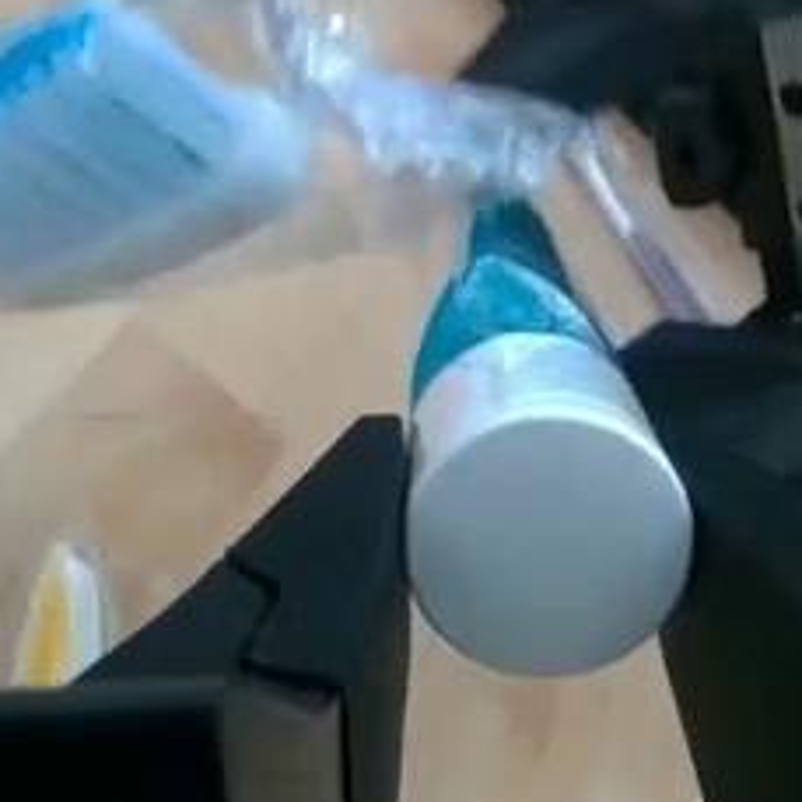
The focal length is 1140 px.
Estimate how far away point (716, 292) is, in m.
0.458
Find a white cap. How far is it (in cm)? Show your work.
Pixel: (548, 513)
Edge pixels: (549, 390), (549, 674)
Size in pixels = 674 - 390 = 284 px
True size: about 2.2 cm
Distance = focal length * true size / size in pixels = 1140 * 2.2 / 284 = 8.8 cm
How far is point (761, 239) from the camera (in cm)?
20.4
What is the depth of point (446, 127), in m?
0.133
